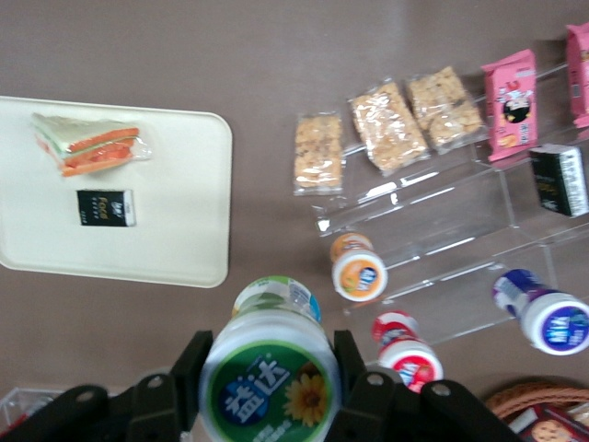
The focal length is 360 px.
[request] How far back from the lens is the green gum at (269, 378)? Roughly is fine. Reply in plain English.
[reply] It's roughly 5 inches from the lens.
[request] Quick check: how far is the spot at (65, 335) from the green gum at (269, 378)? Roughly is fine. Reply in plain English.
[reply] I'd say 25 inches.
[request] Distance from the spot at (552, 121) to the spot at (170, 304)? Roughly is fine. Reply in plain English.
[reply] My estimate is 25 inches.
